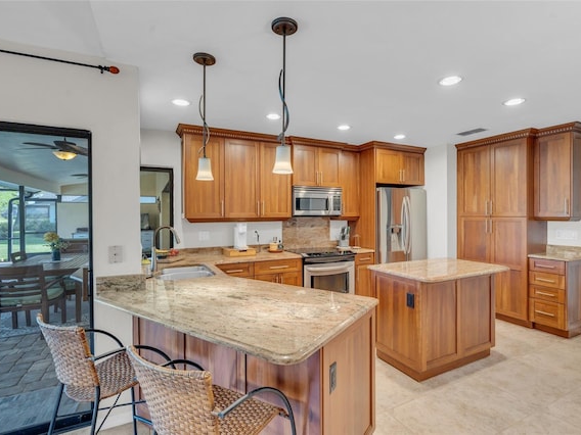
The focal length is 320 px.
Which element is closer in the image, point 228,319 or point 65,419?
point 228,319

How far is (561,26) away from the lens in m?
1.77

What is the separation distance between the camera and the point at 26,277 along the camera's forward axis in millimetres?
2103

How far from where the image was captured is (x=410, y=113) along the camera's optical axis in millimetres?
3310

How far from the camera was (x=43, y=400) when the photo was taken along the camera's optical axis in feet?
7.09

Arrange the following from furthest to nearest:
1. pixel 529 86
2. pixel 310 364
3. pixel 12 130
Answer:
pixel 529 86
pixel 12 130
pixel 310 364

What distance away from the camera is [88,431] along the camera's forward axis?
212 centimetres

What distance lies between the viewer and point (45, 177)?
2099 mm

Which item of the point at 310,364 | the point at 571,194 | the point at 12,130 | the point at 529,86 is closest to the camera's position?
the point at 310,364

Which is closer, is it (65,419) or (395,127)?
(65,419)

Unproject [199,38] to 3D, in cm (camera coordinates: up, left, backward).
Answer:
(108, 54, -192)

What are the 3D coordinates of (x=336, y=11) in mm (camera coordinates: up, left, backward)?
(1079, -239, -1657)

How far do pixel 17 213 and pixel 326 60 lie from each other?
2.25 metres

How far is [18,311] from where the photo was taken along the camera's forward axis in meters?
2.07

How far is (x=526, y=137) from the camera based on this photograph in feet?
12.7

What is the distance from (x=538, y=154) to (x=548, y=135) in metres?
0.24

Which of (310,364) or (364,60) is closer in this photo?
(310,364)

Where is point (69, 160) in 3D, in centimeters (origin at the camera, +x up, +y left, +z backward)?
(38, 147, -213)

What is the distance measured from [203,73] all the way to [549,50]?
2356mm

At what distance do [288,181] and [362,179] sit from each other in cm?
124

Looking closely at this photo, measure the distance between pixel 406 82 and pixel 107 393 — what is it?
2.83m

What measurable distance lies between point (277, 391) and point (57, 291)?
177cm

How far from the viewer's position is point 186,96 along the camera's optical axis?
281 cm
